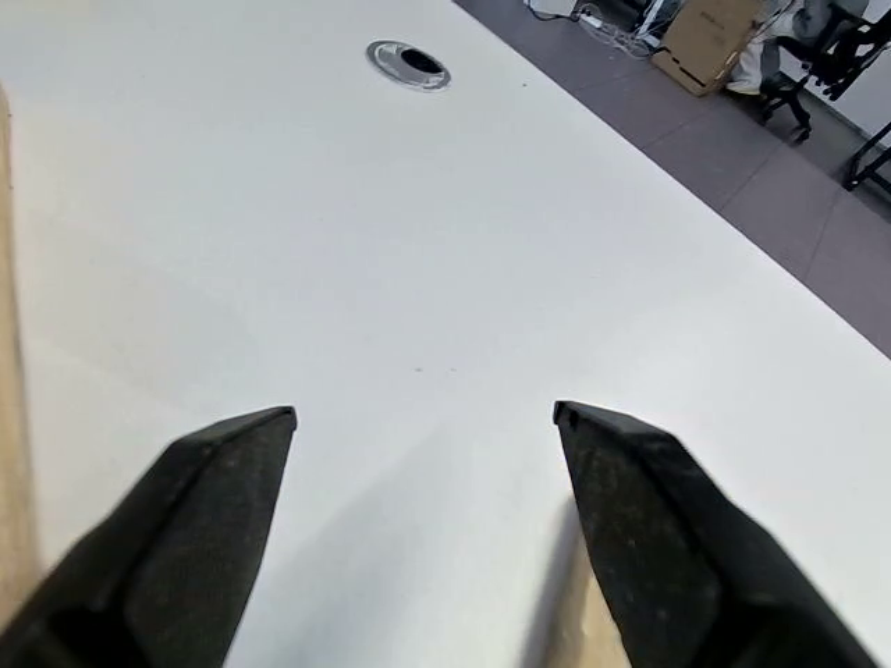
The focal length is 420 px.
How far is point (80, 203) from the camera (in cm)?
16.1
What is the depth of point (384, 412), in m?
0.156
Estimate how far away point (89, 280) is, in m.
0.148
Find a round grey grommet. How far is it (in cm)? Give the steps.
Location: (404, 63)
Endpoints: (367, 47), (448, 84)
Span in the image = √((448 − 367)² + (84 − 47)²) = 89 px
True span ≈ 5.9 cm
Depth = focal length × true span ÷ span in the image = 420 × 5.9 ÷ 89 = 27.8 cm
